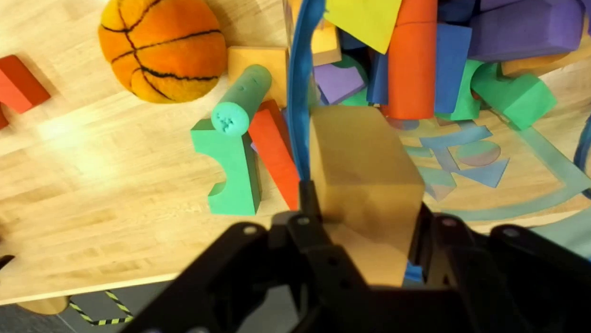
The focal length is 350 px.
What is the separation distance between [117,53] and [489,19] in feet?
1.198

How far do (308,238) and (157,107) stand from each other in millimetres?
468

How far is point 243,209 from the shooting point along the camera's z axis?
545 mm

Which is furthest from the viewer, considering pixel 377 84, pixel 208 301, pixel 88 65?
pixel 88 65

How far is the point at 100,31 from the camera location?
14.72 inches

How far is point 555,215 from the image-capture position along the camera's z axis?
0.515 metres

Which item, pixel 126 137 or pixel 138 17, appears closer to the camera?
pixel 138 17

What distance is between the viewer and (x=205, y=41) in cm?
37.9

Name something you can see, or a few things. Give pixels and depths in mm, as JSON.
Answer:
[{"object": "orange-yellow block", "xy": [368, 148], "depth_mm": 152}, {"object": "red block", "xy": [276, 155], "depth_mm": 437}, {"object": "green arch", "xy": [235, 174], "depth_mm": 509}, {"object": "green cylinder", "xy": [240, 99], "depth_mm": 336}]

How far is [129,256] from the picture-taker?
713 mm

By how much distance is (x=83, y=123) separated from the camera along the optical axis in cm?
55.3

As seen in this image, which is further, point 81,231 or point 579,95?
point 81,231

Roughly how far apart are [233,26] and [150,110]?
0.615ft

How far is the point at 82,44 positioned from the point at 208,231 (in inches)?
13.97

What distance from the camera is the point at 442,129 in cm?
38.0

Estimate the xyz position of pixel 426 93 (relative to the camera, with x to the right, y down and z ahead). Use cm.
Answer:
(10.8, -6.0, 28.9)

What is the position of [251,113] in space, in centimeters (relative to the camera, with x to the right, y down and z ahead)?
(-4.4, -5.2, 34.2)

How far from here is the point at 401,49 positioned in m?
0.280
